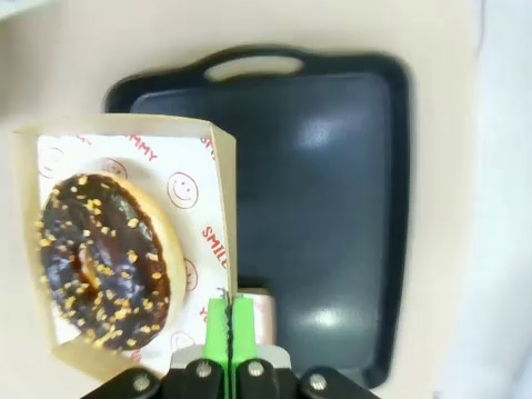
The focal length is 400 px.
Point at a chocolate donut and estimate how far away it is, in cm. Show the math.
Pixel: (109, 248)
Edge pixels: (67, 179), (153, 338)
Size in pixels = √((153 − 67)² + (338 − 179)²) = 181 px
Real size ≈ 8.0 cm
Distance from the camera = focal length × real size ÷ size in pixels = 400 × 8.0 ÷ 181 = 17.7 cm
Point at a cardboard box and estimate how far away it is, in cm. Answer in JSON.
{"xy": [102, 365], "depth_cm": 20.7}
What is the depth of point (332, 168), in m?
0.380
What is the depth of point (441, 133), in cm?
35.7
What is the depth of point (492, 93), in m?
1.054
